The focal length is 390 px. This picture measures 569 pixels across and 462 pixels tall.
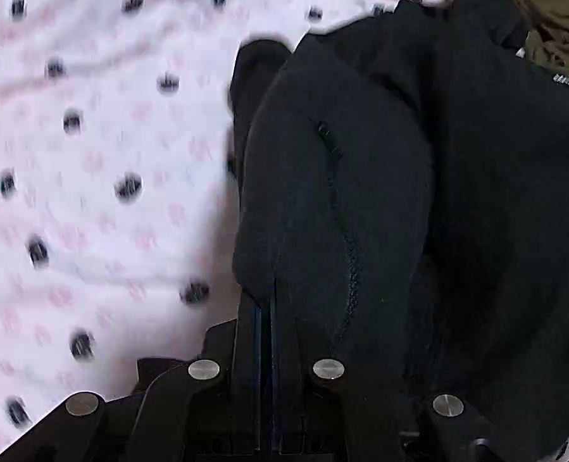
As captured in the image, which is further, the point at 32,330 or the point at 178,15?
the point at 178,15

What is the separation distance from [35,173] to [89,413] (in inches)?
17.12

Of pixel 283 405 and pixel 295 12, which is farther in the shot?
pixel 295 12

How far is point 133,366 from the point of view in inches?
14.20

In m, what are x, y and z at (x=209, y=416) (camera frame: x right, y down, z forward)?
(-0.015, 0.038, 0.072)

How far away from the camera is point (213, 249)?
1.351 ft

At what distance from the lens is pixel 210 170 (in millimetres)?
440

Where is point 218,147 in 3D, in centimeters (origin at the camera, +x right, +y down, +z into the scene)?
(-7.8, -9.8, 45.0)

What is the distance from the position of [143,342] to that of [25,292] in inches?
5.67

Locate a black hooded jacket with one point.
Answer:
[479,210]

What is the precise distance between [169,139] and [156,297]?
0.622ft

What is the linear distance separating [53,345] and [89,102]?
30.6 cm

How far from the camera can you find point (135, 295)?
0.383m

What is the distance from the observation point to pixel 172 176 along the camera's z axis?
43.1cm

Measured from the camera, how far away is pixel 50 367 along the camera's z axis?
0.340m

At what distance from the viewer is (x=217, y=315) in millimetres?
391

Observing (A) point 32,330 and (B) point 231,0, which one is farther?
(B) point 231,0

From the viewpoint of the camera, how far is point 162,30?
1.604ft
